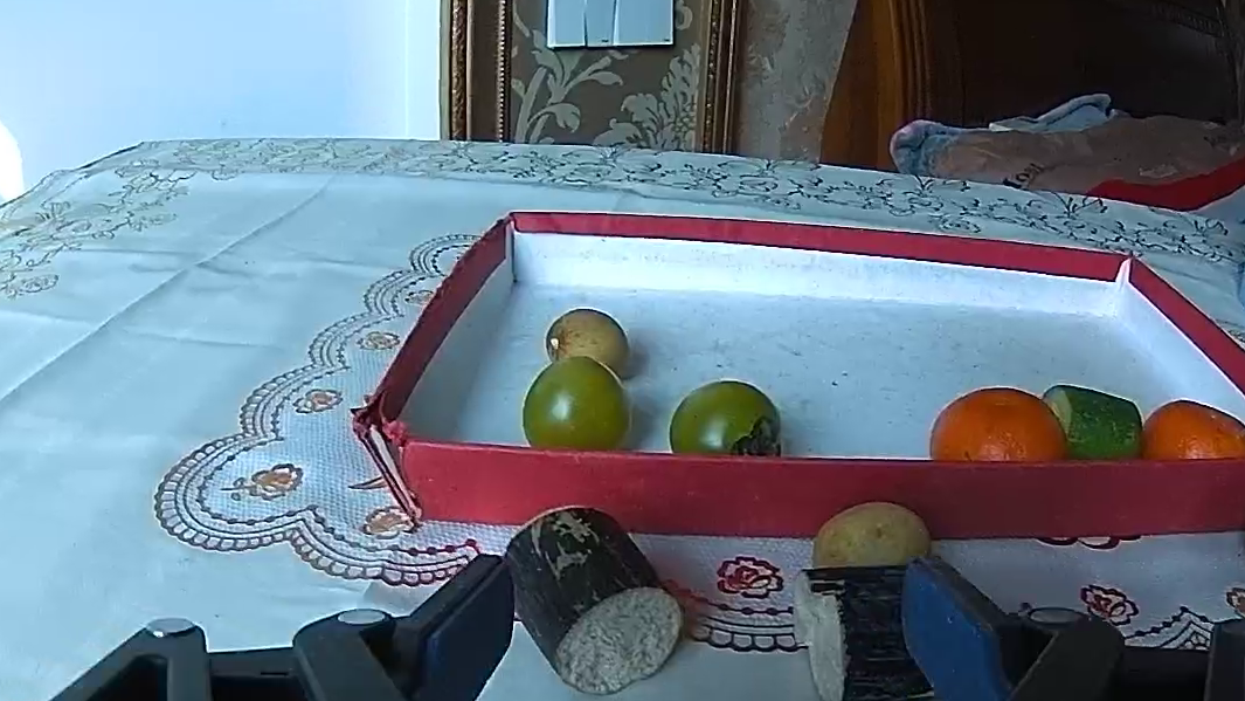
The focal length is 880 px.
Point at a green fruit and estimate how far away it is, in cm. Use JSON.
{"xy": [573, 403], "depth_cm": 26.3}
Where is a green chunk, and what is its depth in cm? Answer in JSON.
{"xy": [1099, 424], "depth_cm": 26.8}
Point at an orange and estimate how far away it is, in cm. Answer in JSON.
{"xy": [988, 424], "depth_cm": 25.7}
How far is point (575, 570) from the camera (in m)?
0.191
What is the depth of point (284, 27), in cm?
80.3
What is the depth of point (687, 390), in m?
0.331
